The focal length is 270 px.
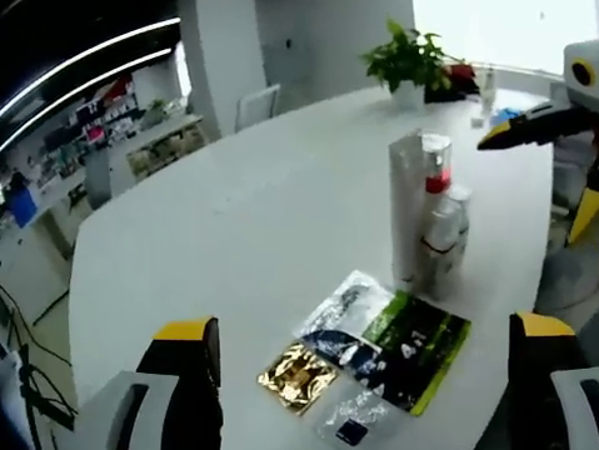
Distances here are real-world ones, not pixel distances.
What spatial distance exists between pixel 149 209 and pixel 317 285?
0.57 meters

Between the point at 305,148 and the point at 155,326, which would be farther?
the point at 305,148

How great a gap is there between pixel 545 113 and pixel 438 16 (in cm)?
228.4

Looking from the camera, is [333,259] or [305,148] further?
[305,148]

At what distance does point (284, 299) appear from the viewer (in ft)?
1.07

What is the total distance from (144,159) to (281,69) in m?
2.41

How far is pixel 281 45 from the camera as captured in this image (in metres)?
2.70

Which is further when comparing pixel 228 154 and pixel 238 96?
pixel 238 96

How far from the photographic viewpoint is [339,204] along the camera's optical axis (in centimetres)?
46.9

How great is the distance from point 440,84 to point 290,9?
8.266 ft

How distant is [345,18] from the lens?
6.675ft

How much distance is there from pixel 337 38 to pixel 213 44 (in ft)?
4.16

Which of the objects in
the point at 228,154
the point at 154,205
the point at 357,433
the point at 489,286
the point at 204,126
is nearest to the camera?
the point at 357,433

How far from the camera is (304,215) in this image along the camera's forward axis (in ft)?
1.53

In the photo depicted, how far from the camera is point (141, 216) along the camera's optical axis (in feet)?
2.10

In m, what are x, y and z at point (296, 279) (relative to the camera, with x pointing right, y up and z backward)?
(-0.005, -0.072, -0.347)

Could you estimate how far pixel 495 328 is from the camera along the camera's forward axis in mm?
207

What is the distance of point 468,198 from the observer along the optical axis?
0.21m

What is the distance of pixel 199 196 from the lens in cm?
63.9

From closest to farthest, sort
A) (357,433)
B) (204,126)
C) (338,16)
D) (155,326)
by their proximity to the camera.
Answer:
(357,433) → (155,326) → (338,16) → (204,126)

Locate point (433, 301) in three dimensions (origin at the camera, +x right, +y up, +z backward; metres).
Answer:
(0.146, -0.090, -0.263)

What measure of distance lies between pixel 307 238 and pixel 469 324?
26.4cm

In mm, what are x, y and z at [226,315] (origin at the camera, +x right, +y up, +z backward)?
(-98, -116, -323)
